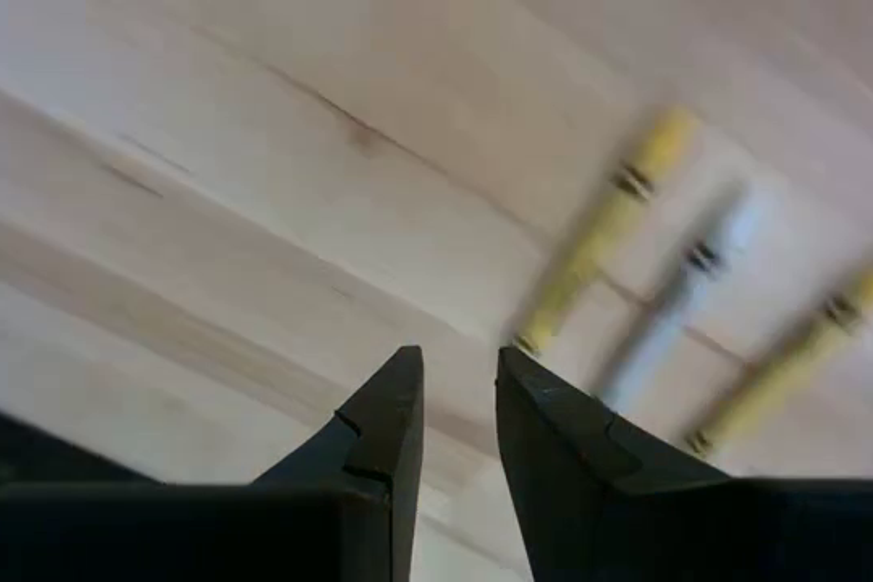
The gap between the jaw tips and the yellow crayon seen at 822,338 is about 123 mm.
